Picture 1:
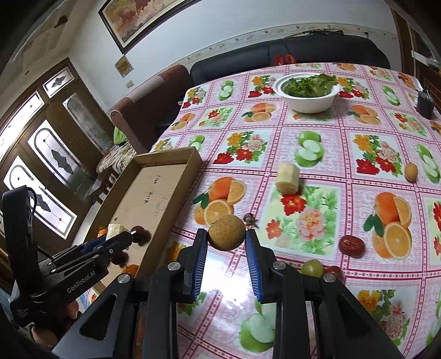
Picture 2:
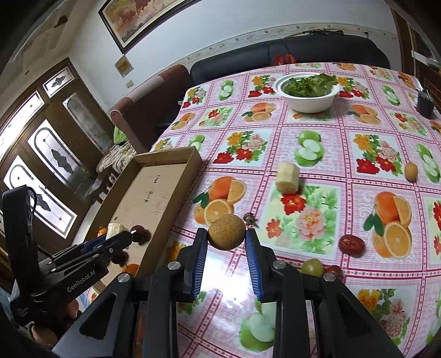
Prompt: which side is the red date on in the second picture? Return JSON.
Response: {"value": "right"}

